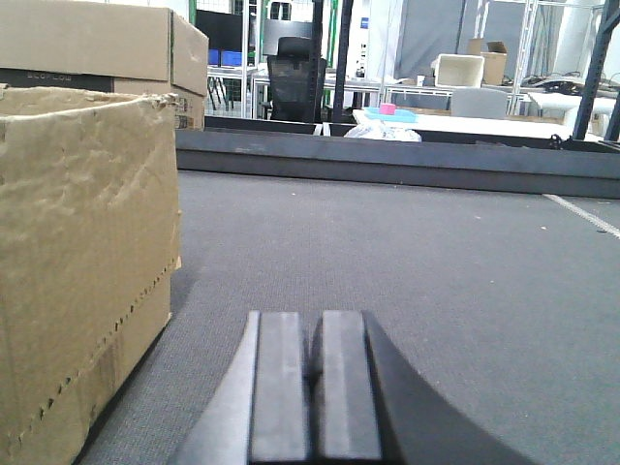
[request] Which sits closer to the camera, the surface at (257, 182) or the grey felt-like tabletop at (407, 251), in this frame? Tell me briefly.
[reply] Going with the grey felt-like tabletop at (407, 251).
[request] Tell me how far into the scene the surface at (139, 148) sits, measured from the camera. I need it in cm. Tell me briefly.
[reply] Estimated at 32.4 centimetres.
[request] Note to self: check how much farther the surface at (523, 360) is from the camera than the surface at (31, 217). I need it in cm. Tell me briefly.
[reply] 19.8 centimetres more distance.
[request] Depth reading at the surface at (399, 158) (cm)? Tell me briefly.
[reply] 96.5 centimetres.
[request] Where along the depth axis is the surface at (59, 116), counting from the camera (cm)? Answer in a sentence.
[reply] Its depth is about 23.0 centimetres.
